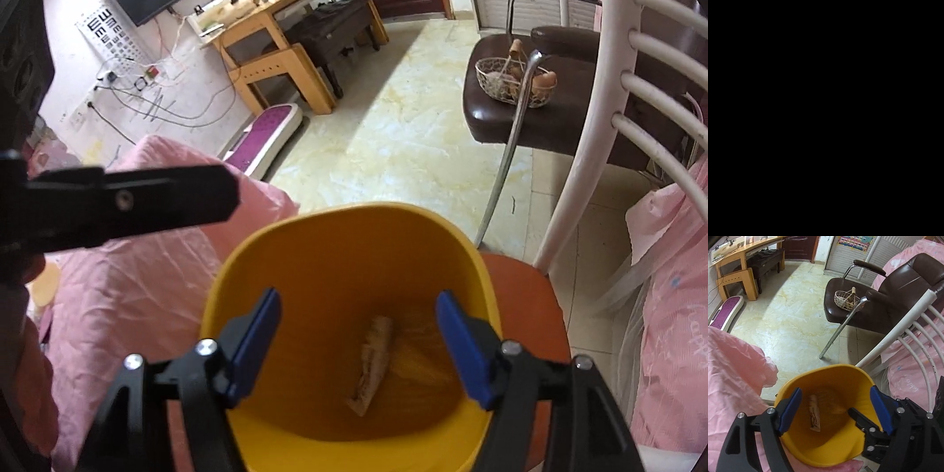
Input: From where this photo was taken, how far away is the brown armchair seen at x=898, y=296? Measure in centimeters. Number only.
Output: 59.3
Input: Between pixel x=899, y=276 and the brown armchair seen at x=898, y=296, how far is it? Measure in centimeters. Number only.
Output: 20.7
Input: Could you estimate how far the yellow bin seen at x=834, y=445 is from the camera? Measure in centimeters. Number only.
Output: 23.0
Input: Work out how far the crumpled brown wrapper seen at x=814, y=416 is from the camera's viewpoint. Measure in centimeters. Number only.
Output: 31.4
Input: distance from camera to pixel x=847, y=376? Measure in centimeters. Number only.
Output: 26.9
